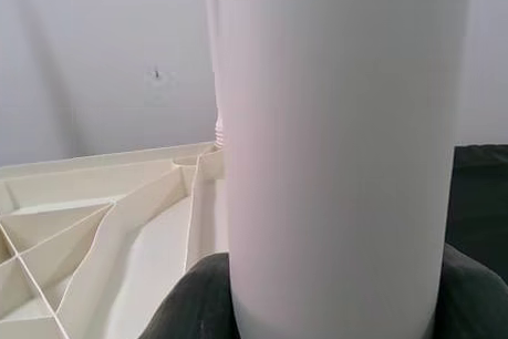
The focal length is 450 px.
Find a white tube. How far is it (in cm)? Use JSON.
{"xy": [341, 54], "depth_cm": 5.6}
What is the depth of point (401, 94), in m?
0.057
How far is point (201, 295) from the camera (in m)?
0.070
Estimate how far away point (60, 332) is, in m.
0.236
